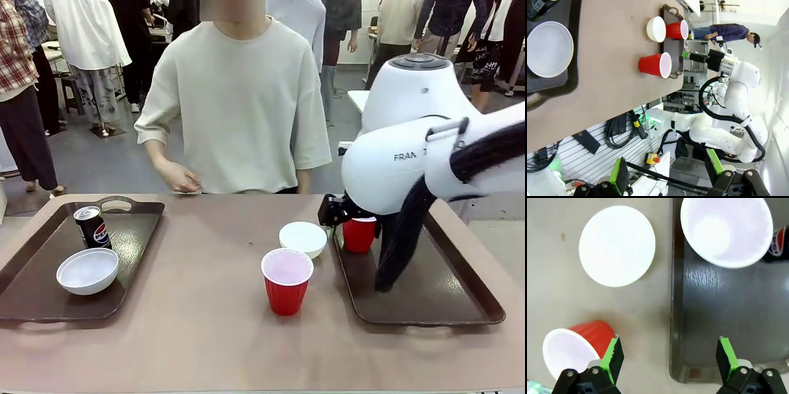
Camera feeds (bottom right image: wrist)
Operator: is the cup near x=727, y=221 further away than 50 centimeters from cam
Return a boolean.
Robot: false
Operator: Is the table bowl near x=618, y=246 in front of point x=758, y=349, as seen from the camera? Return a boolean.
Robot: true
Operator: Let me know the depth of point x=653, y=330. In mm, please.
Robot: The distance between the lens and point x=653, y=330 is 290 millimeters.
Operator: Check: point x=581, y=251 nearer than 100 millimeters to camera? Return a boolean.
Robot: false
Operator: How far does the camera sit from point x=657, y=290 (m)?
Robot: Along the camera's viewing axis, point x=657, y=290 is 0.279 meters out.
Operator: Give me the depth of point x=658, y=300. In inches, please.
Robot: From the lens, point x=658, y=300 is about 11.1 inches away.
